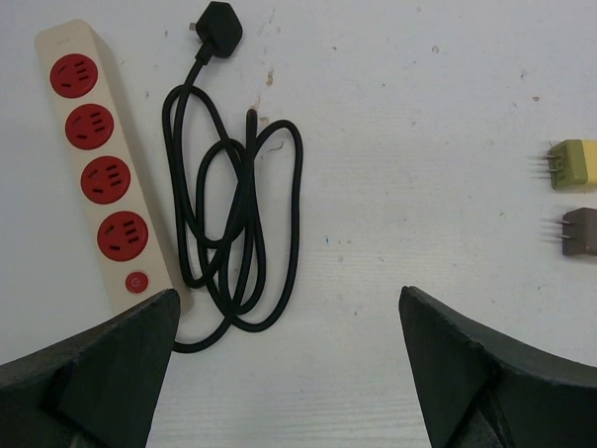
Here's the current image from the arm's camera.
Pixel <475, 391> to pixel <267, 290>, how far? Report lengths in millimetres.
roughly 232 millimetres
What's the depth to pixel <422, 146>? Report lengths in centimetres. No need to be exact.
34 centimetres from the camera.
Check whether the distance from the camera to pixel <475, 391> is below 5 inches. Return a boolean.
True
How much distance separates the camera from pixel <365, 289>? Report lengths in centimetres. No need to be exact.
Roughly 31 centimetres.
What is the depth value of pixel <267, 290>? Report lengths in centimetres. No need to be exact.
Roughly 31 centimetres.
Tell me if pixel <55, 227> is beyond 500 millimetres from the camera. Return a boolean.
False
